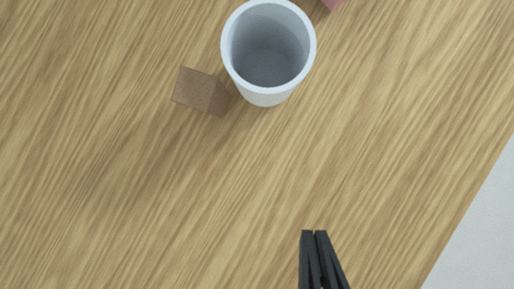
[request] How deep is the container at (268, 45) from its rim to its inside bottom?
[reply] Around 9.0 centimeters.
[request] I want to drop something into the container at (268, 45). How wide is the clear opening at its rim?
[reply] Around 4.8 centimeters.
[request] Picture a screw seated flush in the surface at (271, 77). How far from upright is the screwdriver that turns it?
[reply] Around 0 deg.
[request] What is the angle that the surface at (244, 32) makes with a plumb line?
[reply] Around 1 deg.
